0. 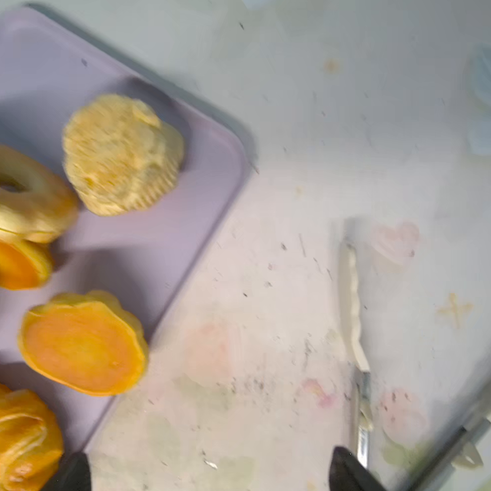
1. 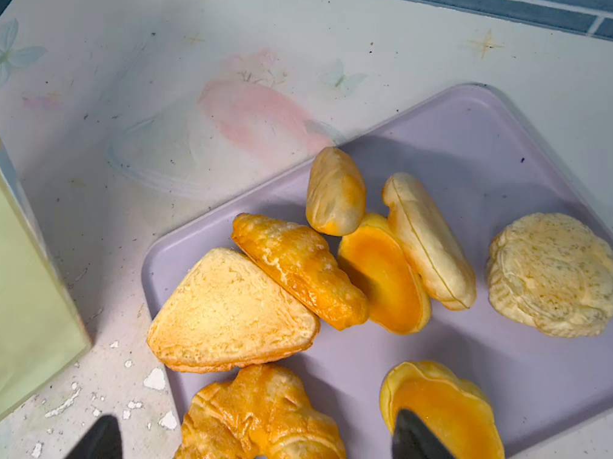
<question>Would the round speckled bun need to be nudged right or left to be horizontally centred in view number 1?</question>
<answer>Left</answer>
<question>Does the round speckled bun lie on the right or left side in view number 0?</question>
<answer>Left</answer>
